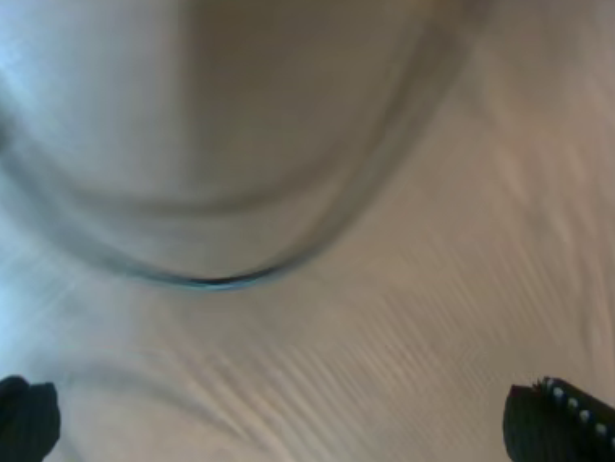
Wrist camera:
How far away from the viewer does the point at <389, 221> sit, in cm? 24.2cm
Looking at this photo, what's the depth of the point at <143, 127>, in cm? 19.2cm
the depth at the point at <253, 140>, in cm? 20.6cm
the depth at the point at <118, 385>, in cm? 23.6cm
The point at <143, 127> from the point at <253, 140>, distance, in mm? 42mm
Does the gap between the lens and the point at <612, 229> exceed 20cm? yes
